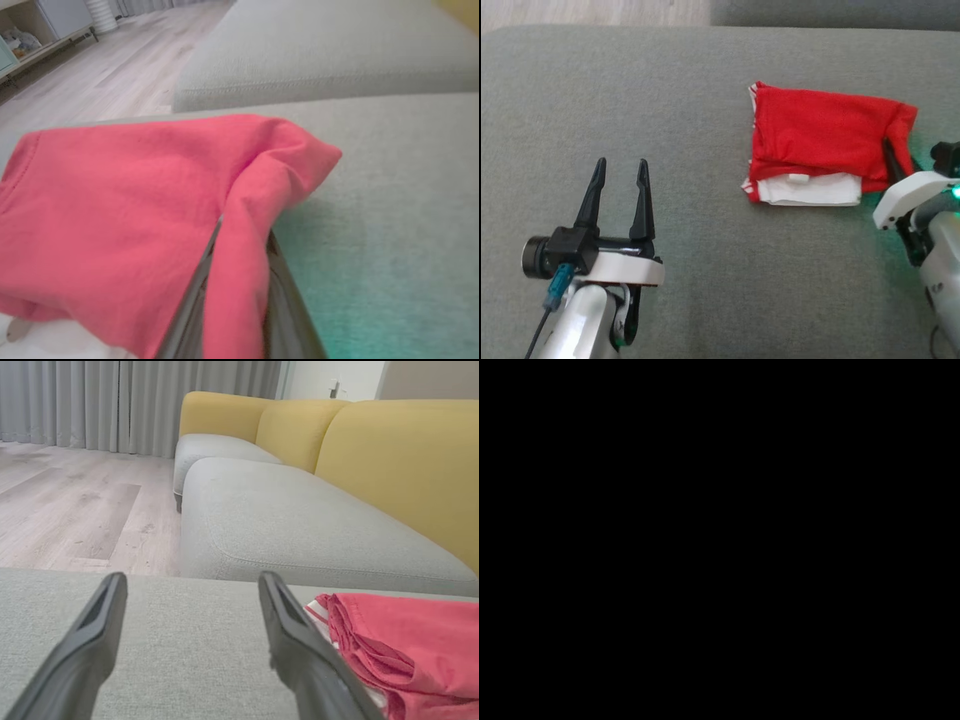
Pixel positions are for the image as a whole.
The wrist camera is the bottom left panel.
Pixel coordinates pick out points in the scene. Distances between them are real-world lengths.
distance between pixel (4, 391) and pixel (396, 673) = 395.2 cm
pixel (401, 489) depth value = 104.6 cm
depth of pixel (4, 391) = 298.0 cm
pixel (401, 489) / pixel (143, 671) distance = 99.7 cm
Euclidean distance pixel (208, 462) to pixel (37, 425) = 271.1 cm
camera-to-pixel (207, 491) distance = 96.3 cm
